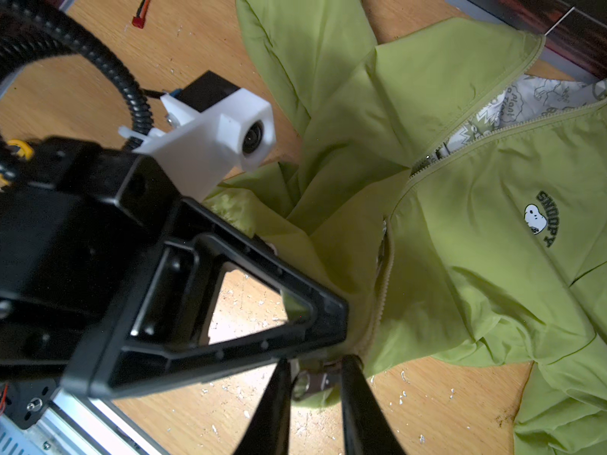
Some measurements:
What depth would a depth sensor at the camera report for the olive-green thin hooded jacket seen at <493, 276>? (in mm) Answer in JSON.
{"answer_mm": 286}
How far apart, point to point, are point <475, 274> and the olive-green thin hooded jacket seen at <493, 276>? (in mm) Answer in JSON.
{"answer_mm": 18}
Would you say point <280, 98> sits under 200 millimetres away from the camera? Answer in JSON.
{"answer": false}
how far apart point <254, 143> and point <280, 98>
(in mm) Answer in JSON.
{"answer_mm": 233}
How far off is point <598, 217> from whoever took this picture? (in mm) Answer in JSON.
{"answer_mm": 277}
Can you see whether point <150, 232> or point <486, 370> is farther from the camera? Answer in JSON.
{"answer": "point <486, 370>"}
